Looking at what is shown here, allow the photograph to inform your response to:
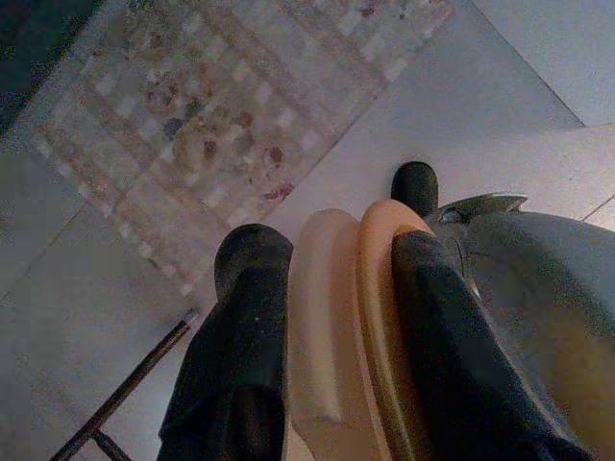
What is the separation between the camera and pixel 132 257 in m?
0.708

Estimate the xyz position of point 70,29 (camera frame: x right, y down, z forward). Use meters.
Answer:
(-0.391, -0.326, 0.623)

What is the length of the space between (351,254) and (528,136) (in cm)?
60.3

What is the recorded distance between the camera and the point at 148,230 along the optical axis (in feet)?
2.280

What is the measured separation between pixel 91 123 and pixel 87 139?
3.0 cm

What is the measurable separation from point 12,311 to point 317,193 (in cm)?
65.8

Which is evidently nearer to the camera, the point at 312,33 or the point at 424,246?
the point at 424,246

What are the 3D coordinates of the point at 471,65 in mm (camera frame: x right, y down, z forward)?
(239, -245, 574)

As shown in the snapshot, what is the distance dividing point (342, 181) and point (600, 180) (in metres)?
0.384

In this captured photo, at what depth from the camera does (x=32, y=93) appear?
676 mm

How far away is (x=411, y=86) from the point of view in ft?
1.942

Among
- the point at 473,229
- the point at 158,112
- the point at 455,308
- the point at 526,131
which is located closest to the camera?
the point at 455,308

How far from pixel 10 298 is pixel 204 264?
420 millimetres

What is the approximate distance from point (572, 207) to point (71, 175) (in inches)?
33.23

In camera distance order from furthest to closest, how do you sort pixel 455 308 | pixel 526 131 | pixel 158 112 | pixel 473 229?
1. pixel 158 112
2. pixel 526 131
3. pixel 473 229
4. pixel 455 308

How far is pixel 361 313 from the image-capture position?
70mm

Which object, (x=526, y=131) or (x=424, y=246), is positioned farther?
(x=526, y=131)

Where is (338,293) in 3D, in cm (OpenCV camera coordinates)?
(0.5, 1.2, 7.5)

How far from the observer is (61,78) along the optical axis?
672 mm

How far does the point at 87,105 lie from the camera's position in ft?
2.207

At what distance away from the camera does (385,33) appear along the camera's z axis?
1.919ft

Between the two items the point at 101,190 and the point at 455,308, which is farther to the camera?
the point at 101,190

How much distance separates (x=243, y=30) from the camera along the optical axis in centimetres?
61.3
